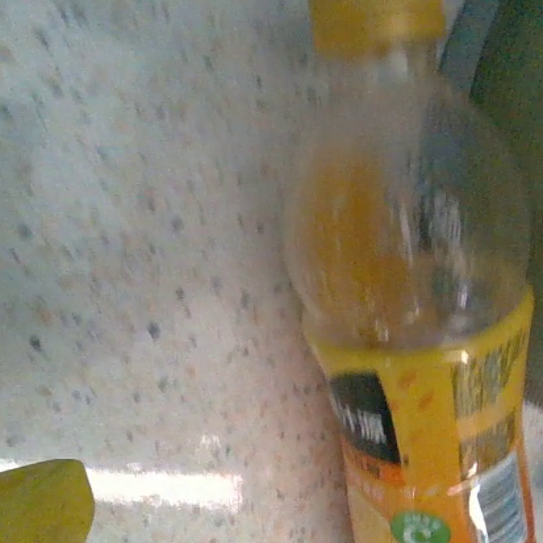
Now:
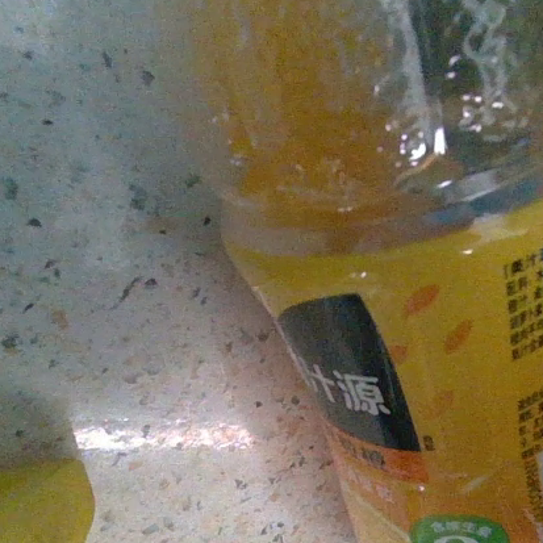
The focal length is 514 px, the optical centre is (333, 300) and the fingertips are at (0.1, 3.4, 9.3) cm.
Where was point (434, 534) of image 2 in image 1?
[405, 524]
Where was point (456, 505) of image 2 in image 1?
[420, 505]
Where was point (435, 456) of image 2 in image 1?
[409, 470]
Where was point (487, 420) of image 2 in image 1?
[439, 451]
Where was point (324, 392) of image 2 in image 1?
[349, 424]
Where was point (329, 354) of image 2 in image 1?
[356, 399]
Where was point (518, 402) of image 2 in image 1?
[459, 443]
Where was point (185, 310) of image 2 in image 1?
[262, 370]
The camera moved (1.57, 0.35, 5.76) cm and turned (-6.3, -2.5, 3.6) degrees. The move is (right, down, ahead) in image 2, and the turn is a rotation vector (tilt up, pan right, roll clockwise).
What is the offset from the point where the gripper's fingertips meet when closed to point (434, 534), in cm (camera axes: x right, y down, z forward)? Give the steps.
Match in image 1: (405, 524)
Lens distortion: small
Corrected for the turn = (405, 524) rotated by (6.3, 2.5, -3.6) degrees = (436, 456)
Shift in y = 456 - 534 = -78 px
Pixels from centre = 456 - 300 = 156 px
Depth = (focal length · move down - pixels from centre · move ahead) / shift = (514 · 0.35 - 156 · 5.76) / (-78) = (179.9 - 898.56) / (-78) = -718.66 / (-78) = 9.2 cm
Right of the camera = (x - centre x) · depth / focal length = (434 - 333) · 9.2 / 514 = 1.8 cm
Down from the camera = (y - centre y) · depth / focal length = (534 - 300) · 9.2 / 514 = 4.2 cm
From the fingertips = (right, down, depth) - fingertips = (1.8, 4.2, 9.2) - (0.1, 3.4, 9.3) = (1.7, 0.8, -0.1) cm
Is that point where the fingertips would close? yes
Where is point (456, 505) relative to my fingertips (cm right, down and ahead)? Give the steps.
Match in image 1: (420, 505)
Lens distortion: small
Corrected for the turn = (420, 505) rotated by (6.3, 2.5, -3.6) degrees = (450, 437)
Shift in y = 437 - 505 = -68 px
Pixels from centre = 437 - 300 = 137 px
Depth = (focal length · move down - pixels from centre · move ahead) / shift = (514 · 0.35 - 137 · 5.76) / (-68) = (179.9 - 789.12) / (-68) = -609.22 / (-68) = 9.0 cm
Right of the camera = (x - centre x) · depth / focal length = (456 - 333) · 9.0 / 514 = 2.2 cm
Down from the camera = (y - centre y) · depth / focal length = (505 - 300) · 9.0 / 514 = 3.6 cm
From the fingertips = (right, down, depth) - fingertips = (2.2, 3.6, 9.0) - (0.1, 3.4, 9.3) = (2.1, 0.2, -0.3) cm
Is that point where the fingertips would close? maybe
